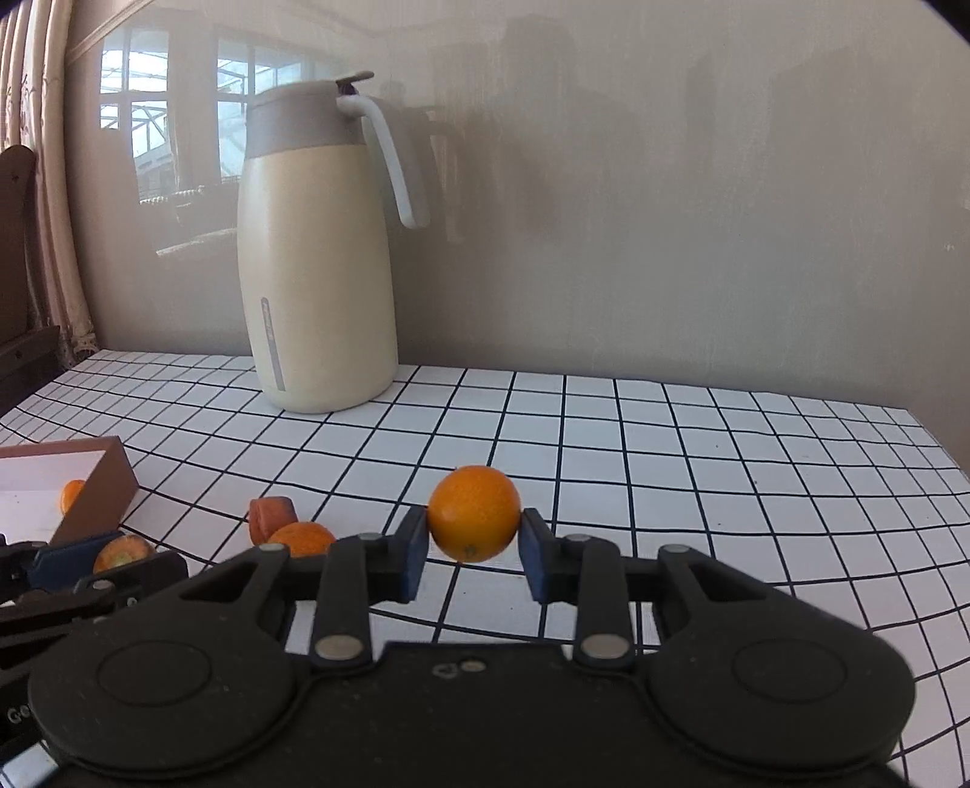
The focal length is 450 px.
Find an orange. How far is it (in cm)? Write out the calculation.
Location: (473, 507)
Opposite edges: (474, 466), (474, 562)
Size in pixels = 562 - 466 = 96 px
Physical size ~ 3.1 cm
Distance from the camera = focal length * physical size / size in pixels = 450 * 3.1 / 96 = 14.5 cm
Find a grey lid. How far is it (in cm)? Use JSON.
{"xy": [297, 116], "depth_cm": 26.0}
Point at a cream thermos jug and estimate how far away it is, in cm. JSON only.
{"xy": [314, 263], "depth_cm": 30.8}
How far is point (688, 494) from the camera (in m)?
0.268
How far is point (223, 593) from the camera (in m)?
0.072
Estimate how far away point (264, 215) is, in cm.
29.1
